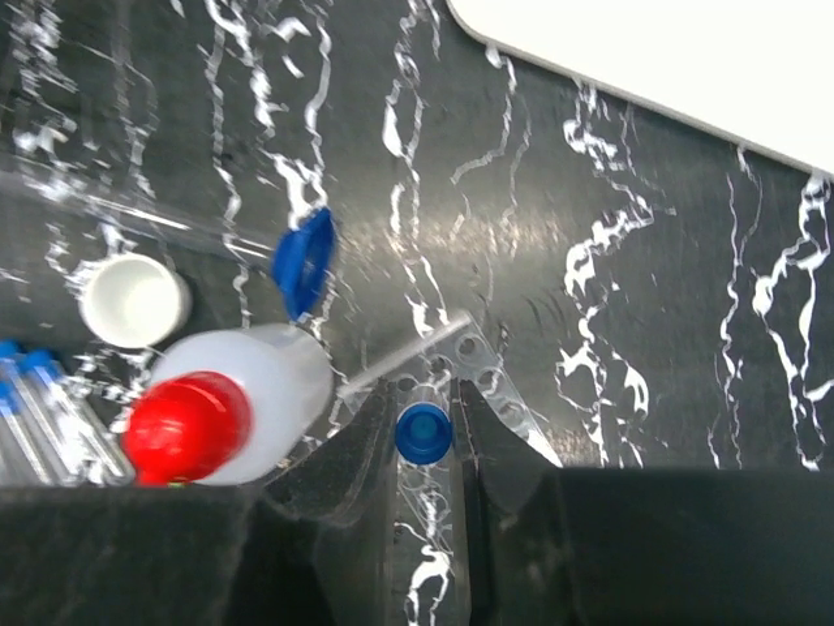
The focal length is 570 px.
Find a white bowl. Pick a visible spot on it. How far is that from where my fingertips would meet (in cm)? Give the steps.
Where the fingertips would meet: pixel (403, 385), depth ≈ 14.9 cm
White bowl: pixel (134, 299), depth ≈ 26.9 cm
Forward = object depth - fingertip depth = 26.9 - 14.9 = 12.0 cm
Right of the fingertips ≈ -13.5 cm
Down from the fingertips ≈ -2.7 cm
Distance = sqrt(forward^2 + right^2 + down^2) = sqrt(12.0^2 + (-13.5)^2 + (-2.7)^2) = 18.3 cm
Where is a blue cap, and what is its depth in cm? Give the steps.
Position in the image: (422, 431)
Opposite edges: (423, 403), (423, 464)
Size in pixels = 464 - 403 = 61 px
Physical size ≈ 1.4 cm
Distance from the camera = focal length * physical size / size in pixels = 570 * 1.4 / 61 = 13.1 cm
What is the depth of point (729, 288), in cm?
31.5
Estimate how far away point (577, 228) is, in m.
0.311
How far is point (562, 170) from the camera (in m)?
0.310
